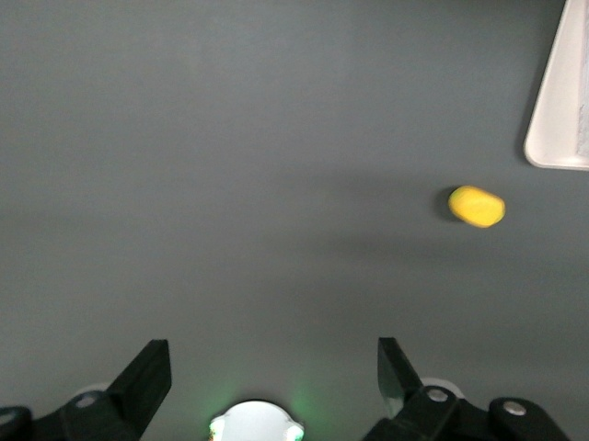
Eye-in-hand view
- distance from camera to the spot at column 380, row 120? [cm] Answer in a sentence.
- The distance from the camera to the spot at column 380, row 120 is 51.4 centimetres.
- How far from the camera would you say the spot at column 55, row 172 is? [cm] Answer in a sentence.
- The spot at column 55, row 172 is at a depth of 56.0 centimetres.
- What distance is the spot at column 446, row 332 from the camera at? [cm] Answer in a sentence.
- The spot at column 446, row 332 sits 64.3 centimetres from the camera.
- is the spot at column 445, row 276 further away than 100 centimetres from cam
True or false?
- false
- Next, the distance between the spot at column 148, row 217 and the spot at column 268, row 389. [cm] Answer in a sentence.
- From the spot at column 148, row 217 to the spot at column 268, row 389 it is 40.7 centimetres.
